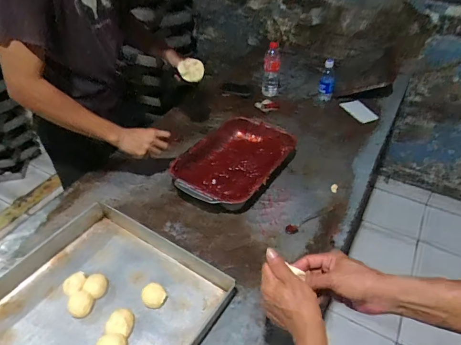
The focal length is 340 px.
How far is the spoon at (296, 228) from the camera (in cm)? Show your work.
Edge pixels: (284, 231), (332, 209)
Actual size parallel to the image plane ≈ 14.7 cm
Apparent size = sqrt((332 - 284)^2 + (231 - 209)^2) = 53 px
Depth = focal length * actual size / apparent size = 340 * 14.7 / 53 = 94.3 cm
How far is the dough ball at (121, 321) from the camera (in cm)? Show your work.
Edge pixels: (123, 308), (117, 333)
Actual size parallel to the image plane ≈ 5.5 cm
Apparent size = sqrt((123 - 117)^2 + (333 - 308)^2) = 26 px
Depth = focal length * actual size / apparent size = 340 * 5.5 / 26 = 71.9 cm
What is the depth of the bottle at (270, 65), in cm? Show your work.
Edge pixels: (273, 41), (268, 97)
Actual size parallel to the image plane ≈ 24.4 cm
Apparent size = sqrt((273 - 268)^2 + (97 - 41)^2) = 56 px
Depth = focal length * actual size / apparent size = 340 * 24.4 / 56 = 148.1 cm
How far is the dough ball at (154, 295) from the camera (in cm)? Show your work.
Edge pixels: (154, 282), (154, 309)
Actual size parallel to the image plane ≈ 6.0 cm
Apparent size = 309 - 282 = 27 px
Depth = focal length * actual size / apparent size = 340 * 6.0 / 27 = 75.6 cm
